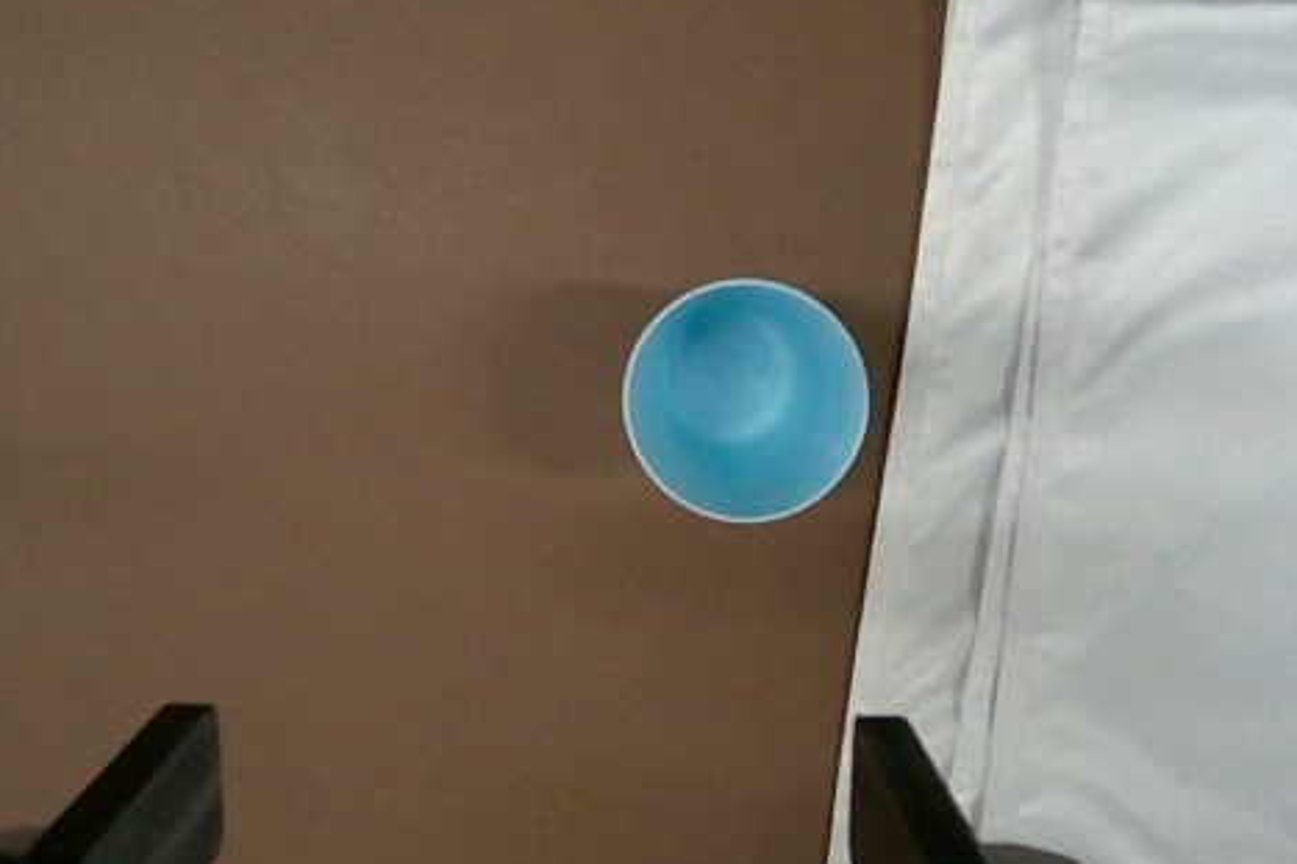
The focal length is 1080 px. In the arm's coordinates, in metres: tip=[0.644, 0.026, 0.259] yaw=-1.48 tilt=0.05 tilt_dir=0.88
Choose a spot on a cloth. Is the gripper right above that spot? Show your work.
Cloth: pixel (1209, 457)
Spot straight below the gripper: (606, 481)
Gap right in the picture ≈ 0.233 m
Gap up in the picture ≈ 0.007 m
Picture right, in the arm's axes = (cos(yaw), sin(yaw)) = (cos(-1.48), sin(-1.48)) = (0.091, -0.996)
Picture up, in the arm's axes = (-sin(yaw), cos(yaw)) = (0.996, 0.091)
Move = gap right × picture right + gap up × picture up = 0.233 × (0.091, -0.996) + 0.007 × (0.996, 0.091) = (0.028, -0.231) m
Goal = tip + move = (0.644, 0.026) + (0.028, -0.231) = (0.672, -0.205) m
Length of the move = √(0.028² + (-0.231)²) = 0.233 m
Lined up (within 0.02 m)? 0.233 ≥ 0.02, so no
